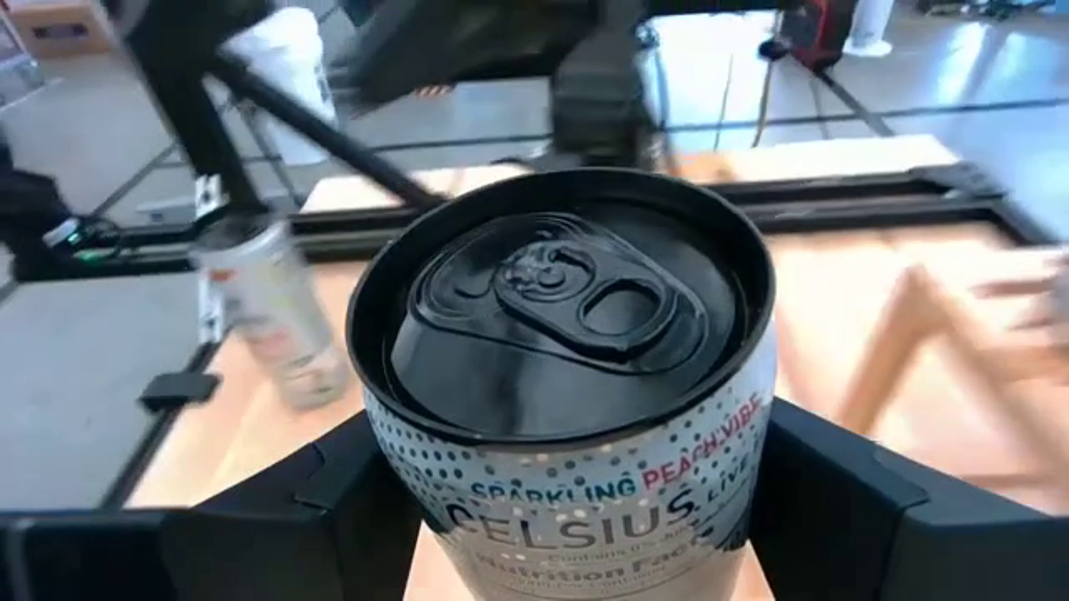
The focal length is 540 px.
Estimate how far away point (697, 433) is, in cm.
6.1
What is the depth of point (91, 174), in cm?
266.0
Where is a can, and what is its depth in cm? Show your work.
Pixel: (562, 339)
Edge pixels: (366, 384), (772, 384)
Size in pixels = 772 - 366 = 406 px
Real size ≈ 5.2 cm
Distance from the camera = focal length * real size / size in pixels = 540 * 5.2 / 406 = 6.9 cm
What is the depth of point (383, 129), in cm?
278.9
